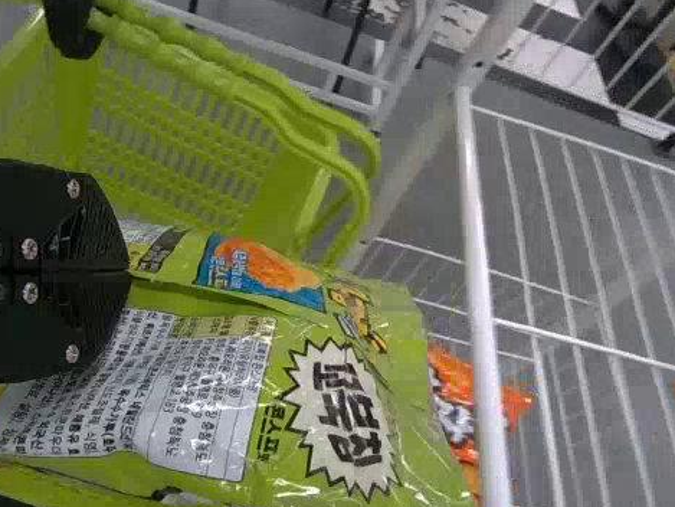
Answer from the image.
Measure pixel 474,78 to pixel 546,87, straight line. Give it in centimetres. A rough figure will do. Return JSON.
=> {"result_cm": 232}
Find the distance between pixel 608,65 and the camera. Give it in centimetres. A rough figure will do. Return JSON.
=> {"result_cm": 272}
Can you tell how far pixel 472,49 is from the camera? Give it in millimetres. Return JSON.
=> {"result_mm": 364}
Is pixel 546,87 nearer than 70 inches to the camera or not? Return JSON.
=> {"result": false}
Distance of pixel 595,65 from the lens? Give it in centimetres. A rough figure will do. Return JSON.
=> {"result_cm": 268}
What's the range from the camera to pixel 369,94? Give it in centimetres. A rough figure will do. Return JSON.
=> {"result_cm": 190}
